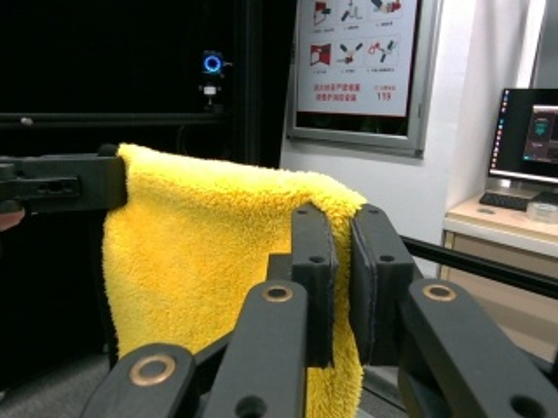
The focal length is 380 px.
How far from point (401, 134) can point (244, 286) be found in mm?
1276

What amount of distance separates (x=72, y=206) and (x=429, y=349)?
0.169 metres

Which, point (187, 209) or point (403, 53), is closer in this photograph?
point (187, 209)

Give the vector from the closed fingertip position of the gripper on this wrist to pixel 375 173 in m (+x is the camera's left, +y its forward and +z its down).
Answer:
(-0.354, 1.311, -0.142)

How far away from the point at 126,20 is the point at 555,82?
1.629m

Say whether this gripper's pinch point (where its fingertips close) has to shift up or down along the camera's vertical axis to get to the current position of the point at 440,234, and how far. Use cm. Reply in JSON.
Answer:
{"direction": "down", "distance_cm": 8.2}

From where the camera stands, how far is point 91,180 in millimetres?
177

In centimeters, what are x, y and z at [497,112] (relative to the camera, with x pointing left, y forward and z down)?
(-87.4, 145.6, -38.7)

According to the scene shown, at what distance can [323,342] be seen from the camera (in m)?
0.077

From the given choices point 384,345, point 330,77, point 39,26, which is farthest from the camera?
point 330,77

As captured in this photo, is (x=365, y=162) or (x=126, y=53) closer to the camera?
(x=126, y=53)

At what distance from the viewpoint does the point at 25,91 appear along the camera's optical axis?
3.494ft

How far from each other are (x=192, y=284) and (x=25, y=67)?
3.835 ft

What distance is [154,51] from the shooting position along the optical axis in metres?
1.285

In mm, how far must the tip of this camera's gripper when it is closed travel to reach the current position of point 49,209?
134

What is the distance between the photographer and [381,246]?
0.083 m

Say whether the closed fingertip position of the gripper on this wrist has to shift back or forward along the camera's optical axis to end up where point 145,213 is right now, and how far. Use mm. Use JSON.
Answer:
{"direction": "forward", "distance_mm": 70}

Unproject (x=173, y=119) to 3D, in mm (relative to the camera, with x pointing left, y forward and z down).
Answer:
(356, 1308, -305)

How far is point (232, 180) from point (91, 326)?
66.96 inches

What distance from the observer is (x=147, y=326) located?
189 millimetres

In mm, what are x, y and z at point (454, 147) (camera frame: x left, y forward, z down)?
(-572, 1201, -202)

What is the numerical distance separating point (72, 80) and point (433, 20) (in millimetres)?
1108

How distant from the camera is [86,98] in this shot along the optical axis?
3.859 ft

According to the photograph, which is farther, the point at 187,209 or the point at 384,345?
the point at 187,209

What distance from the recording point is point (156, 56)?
51.01 inches

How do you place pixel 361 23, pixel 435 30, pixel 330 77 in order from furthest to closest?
pixel 330 77 → pixel 361 23 → pixel 435 30

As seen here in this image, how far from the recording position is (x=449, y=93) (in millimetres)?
1181
